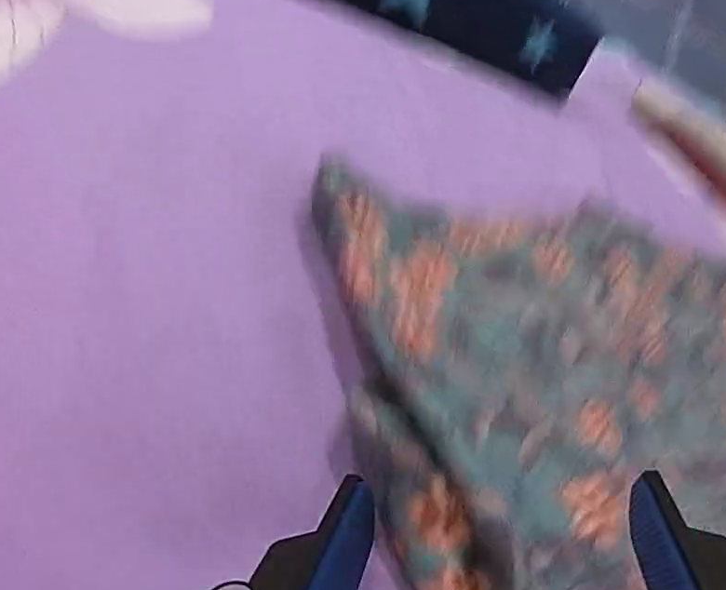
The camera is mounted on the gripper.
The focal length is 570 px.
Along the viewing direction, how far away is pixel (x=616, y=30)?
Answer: About 95.0cm
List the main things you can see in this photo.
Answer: There is a teal-grey fabric with an orange floral pattern, a purple surface, a dark strip with light blue stars, and two gripper fingertips.
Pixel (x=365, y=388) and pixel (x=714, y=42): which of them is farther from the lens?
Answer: Pixel (x=714, y=42)
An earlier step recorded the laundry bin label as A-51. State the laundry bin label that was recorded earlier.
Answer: The recorded laundry bin label was A-51.
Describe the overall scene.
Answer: A gripper is held over a piece of floral fabric lying on a plain purple surface. The fabric is creased and slightly blurred, and other items are partly visible along the top edge of the photo.
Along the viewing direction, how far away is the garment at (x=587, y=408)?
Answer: About 17.5cm
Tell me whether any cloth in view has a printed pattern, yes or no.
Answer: Yes, it does.
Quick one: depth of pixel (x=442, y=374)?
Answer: About 15.0cm
